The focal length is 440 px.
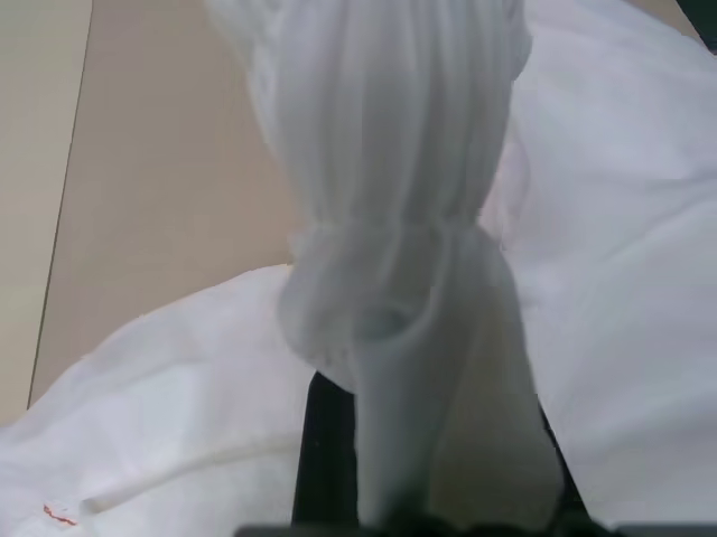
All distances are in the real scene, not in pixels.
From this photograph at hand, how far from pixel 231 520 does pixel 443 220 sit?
0.433 feet

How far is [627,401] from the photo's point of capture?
159 millimetres

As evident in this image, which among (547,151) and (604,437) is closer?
(604,437)

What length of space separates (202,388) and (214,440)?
21 millimetres

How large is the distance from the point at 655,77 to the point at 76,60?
36.7 cm

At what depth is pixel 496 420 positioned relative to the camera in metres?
0.063

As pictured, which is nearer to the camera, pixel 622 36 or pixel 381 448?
pixel 381 448

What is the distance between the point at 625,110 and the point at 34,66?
39.5cm

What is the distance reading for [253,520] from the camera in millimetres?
146

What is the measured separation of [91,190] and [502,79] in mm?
246

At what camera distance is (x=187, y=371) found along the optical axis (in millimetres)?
180

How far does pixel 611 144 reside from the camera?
19.3cm

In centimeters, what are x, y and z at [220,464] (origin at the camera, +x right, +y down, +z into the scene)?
(-5.0, 7.2, 16.3)

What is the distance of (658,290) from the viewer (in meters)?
0.170

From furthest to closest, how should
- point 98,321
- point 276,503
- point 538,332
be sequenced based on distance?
point 98,321 > point 538,332 > point 276,503

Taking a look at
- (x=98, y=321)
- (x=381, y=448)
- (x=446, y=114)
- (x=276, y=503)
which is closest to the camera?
(x=381, y=448)

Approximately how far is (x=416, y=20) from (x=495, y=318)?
6.6cm

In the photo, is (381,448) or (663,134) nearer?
(381,448)

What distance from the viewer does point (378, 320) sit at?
6.7cm

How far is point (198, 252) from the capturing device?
22.4 cm

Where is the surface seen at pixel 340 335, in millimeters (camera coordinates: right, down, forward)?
(-3, 12, 81)

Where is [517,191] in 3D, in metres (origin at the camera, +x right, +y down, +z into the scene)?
(0.074, -0.036, 0.198)

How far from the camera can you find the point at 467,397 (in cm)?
6.4
